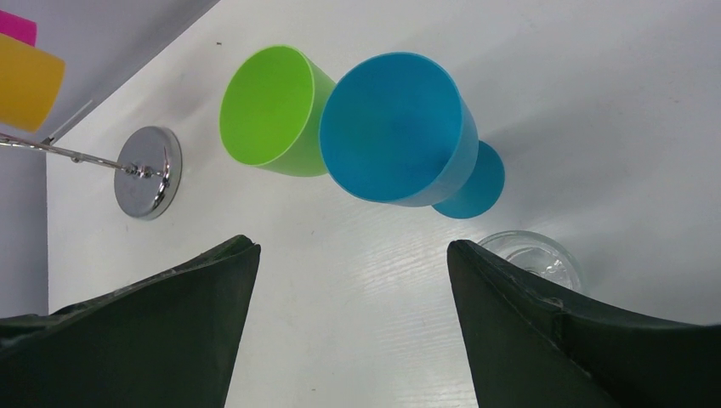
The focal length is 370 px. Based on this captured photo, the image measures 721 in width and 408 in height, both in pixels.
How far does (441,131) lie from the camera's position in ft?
0.871

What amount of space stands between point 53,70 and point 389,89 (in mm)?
352

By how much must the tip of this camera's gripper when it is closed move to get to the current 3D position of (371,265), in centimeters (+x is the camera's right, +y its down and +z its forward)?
(1.6, 4.5, 22.0)

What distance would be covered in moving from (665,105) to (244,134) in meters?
0.312

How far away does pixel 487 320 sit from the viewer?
107 millimetres

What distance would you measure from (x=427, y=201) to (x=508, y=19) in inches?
9.16

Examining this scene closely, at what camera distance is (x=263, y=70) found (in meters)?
0.260

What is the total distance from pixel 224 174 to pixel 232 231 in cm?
8.0

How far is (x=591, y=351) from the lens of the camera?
0.061m

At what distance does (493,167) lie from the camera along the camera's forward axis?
0.320 m

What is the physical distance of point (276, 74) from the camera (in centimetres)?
26.3

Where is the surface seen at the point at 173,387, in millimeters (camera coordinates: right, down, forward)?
(-42, 42, 82)

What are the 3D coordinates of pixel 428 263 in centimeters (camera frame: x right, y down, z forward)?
(6.5, 5.6, 34.1)

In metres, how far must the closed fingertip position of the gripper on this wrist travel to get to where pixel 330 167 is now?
0.072

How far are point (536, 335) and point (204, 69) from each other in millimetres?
584

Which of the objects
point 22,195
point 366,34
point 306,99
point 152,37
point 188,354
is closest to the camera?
point 188,354

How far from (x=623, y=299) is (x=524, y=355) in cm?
24.2

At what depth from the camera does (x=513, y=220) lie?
0.310 m

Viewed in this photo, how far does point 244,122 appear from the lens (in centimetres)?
27.0

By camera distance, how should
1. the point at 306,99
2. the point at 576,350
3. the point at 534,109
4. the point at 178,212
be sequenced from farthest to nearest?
the point at 178,212, the point at 534,109, the point at 306,99, the point at 576,350

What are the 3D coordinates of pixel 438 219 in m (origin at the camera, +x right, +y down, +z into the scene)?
(0.075, 0.016, 0.342)

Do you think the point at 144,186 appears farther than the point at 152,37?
No

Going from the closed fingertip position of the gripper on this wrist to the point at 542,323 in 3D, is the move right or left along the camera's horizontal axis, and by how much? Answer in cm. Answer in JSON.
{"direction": "right", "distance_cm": 4.1}

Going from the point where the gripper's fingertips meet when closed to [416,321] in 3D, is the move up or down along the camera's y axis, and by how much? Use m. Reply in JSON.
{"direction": "down", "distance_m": 0.092}

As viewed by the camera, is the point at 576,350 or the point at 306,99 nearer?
the point at 576,350

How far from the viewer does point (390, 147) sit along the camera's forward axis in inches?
10.38

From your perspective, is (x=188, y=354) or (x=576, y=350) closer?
(x=576, y=350)
